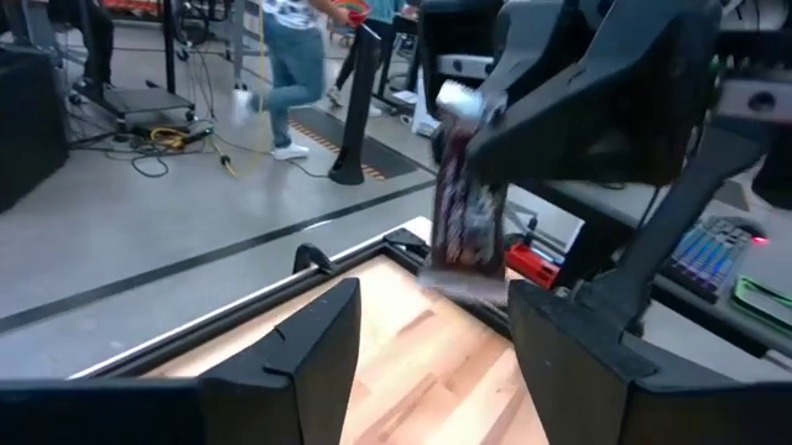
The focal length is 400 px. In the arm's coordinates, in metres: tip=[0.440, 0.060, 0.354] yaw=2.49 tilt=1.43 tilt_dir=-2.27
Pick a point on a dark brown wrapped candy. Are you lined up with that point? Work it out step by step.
Dark brown wrapped candy: pixel (469, 223)
Where the gripper would land, going straight down: below the image
Offset right in the image ≈ 0.006 m
Offset up in the image ≈ 0.016 m
Image right, in the arm's axes = (cos(yaw), sin(yaw)) = (cos(2.49), sin(2.49)) = (-0.795, 0.606)
Image up, in the arm's axes = (-sin(yaw), cos(yaw)) = (-0.606, -0.795)
Move = offset right × image right + offset up × image up = 0.006 × (-0.795, 0.606) + 0.016 × (-0.606, -0.795) = (-0.014, -0.009) m
New position = tip + move = (0.440, 0.060) + (-0.014, -0.009) = (0.426, 0.051) m
Distance to move = √((-0.014)² + (-0.009)²) = 0.017 m
Lined up (within 0.02 m)? 0.017 < 0.02, so yes
